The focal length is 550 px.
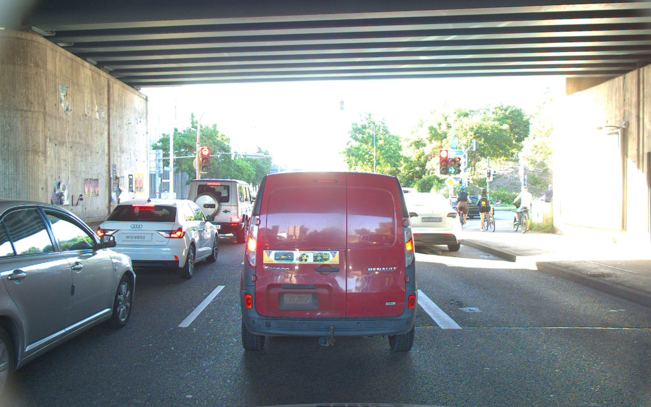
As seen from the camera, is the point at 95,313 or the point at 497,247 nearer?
the point at 95,313

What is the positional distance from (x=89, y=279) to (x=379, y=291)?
9.22ft

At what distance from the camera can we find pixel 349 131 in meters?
76.3

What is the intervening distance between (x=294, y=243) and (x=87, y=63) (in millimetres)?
12163

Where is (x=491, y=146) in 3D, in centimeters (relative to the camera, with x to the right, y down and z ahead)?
(2039, -650, 6930)

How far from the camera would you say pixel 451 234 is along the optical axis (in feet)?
49.1

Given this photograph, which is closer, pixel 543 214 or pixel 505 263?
pixel 505 263

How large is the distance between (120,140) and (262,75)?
4.93 meters

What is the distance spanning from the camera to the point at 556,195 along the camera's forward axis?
19.8 m

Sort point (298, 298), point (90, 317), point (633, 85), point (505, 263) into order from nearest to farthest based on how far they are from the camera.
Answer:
point (298, 298), point (90, 317), point (505, 263), point (633, 85)

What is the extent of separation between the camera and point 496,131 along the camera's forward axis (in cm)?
6925

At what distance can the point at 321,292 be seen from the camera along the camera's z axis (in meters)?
5.01

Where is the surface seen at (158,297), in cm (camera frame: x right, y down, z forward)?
(-260, 140, 826)

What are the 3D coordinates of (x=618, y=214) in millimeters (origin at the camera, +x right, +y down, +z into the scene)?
(8179, 375, 15559)

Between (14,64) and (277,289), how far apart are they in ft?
33.1

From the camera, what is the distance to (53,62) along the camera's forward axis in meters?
12.8

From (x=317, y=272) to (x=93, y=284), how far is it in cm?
224

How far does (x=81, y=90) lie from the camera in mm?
14423

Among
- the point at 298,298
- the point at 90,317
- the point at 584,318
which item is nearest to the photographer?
the point at 298,298

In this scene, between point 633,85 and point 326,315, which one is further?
point 633,85

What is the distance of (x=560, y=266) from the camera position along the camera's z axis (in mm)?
11322

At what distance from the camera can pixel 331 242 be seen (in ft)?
16.6

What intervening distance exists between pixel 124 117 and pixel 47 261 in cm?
1412
